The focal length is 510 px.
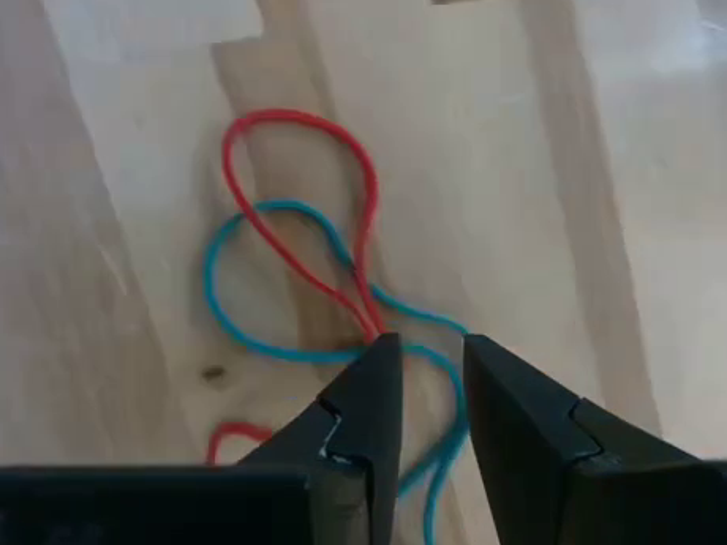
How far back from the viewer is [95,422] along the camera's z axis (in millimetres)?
121

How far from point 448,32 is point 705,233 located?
10.4 cm

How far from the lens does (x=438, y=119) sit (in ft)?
0.44

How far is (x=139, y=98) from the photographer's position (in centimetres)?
11.9

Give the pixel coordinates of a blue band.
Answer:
(233, 308)

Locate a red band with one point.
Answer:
(296, 199)

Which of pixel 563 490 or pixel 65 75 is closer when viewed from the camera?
pixel 563 490

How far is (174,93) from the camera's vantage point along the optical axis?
0.12 meters

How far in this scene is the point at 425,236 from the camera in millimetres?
136

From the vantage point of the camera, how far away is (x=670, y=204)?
154 millimetres

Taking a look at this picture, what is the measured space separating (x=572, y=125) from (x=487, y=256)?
4.6 centimetres

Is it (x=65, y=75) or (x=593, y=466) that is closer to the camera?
(x=593, y=466)

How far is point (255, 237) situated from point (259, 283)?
11 millimetres

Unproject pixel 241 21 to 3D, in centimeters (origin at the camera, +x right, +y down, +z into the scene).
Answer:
(-2.9, -5.9, 12.3)

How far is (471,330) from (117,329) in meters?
0.09

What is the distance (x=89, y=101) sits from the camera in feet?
0.38

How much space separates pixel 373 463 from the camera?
60 millimetres

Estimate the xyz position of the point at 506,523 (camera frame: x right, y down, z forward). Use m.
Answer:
(0.023, 0.040, 0.080)

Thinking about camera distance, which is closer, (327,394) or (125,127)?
(327,394)
